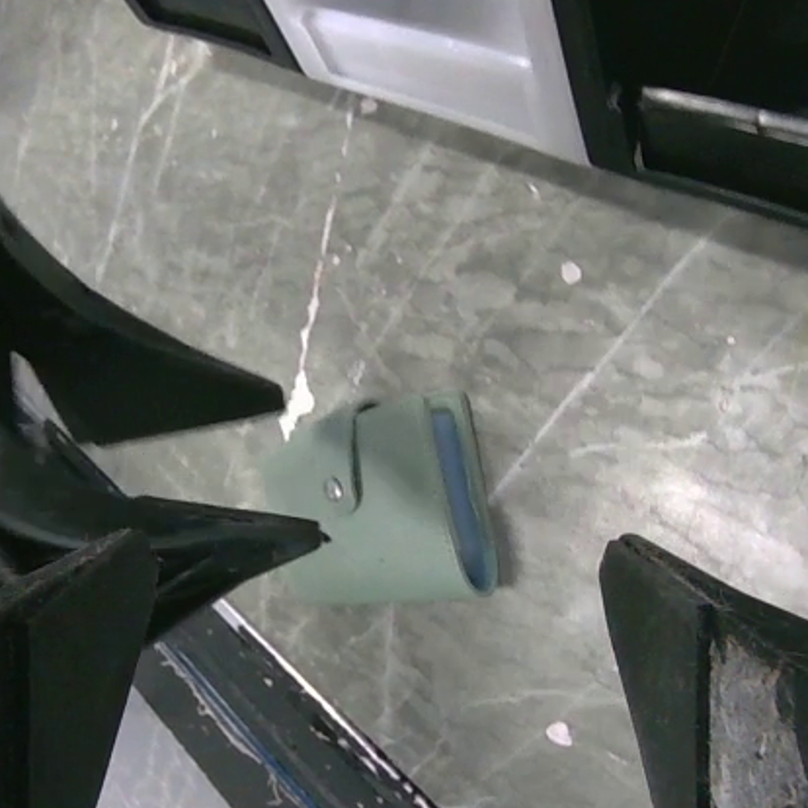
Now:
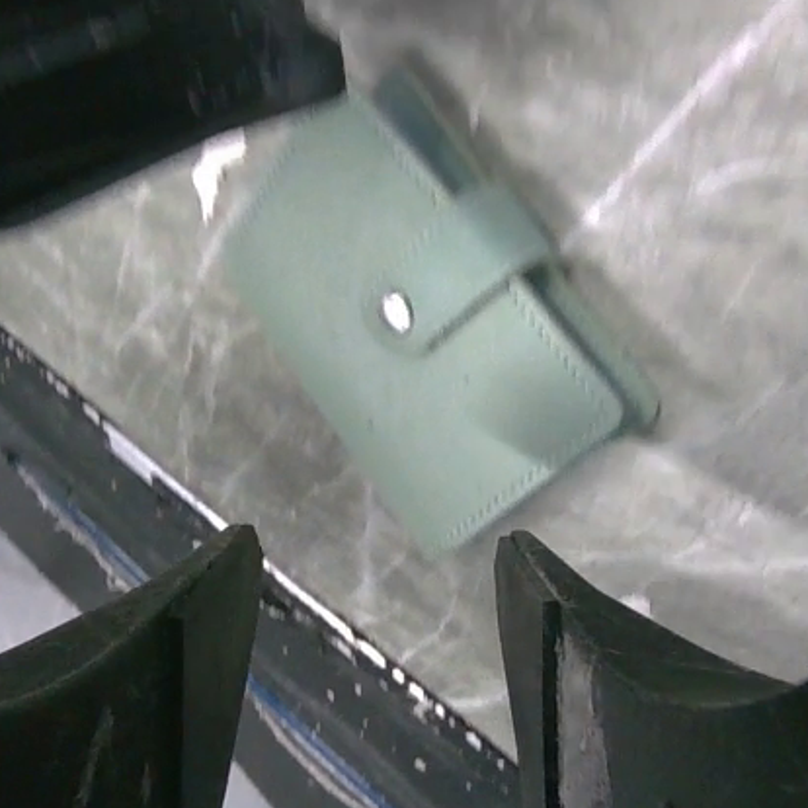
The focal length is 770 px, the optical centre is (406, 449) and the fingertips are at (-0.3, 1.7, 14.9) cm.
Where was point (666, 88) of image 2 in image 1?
[551, 398]
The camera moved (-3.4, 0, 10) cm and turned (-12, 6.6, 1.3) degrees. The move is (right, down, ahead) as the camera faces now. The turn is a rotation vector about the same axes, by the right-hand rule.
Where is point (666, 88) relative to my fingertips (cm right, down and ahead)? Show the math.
Same point in image 1: (551, 398)
Lens distortion: small
Without the rotation = (551, 398) rotated by (12, -6.6, -1.3) degrees = (461, 231)
Disparity in x = 461 - 666 = -205 px
Pixels from centre = 461 - 406 = 55 px
Depth = (focal length · move right - pixels from centre · move ahead) / disparity = (770 · (-3.4) - 55 · 10) / (-205) = (-2618 - 550) / (-205) = -3168 / (-205) = 15.5 cm
Right of the camera = (x - centre x) · depth / focal length = (666 - 406) · 15.5 / 770 = 5.2 cm
Down from the camera = (y - centre y) · depth / focal length = (88 - 449) · 15.5 / 770 = -7.3 cm
Offset = (right, down, depth) - fingertips = (5.2, -7.3, 15.5) - (-0.3, 1.7, 14.9) = (5.5, -9.0, 0.6) cm
Is that point where the fingertips would close? no
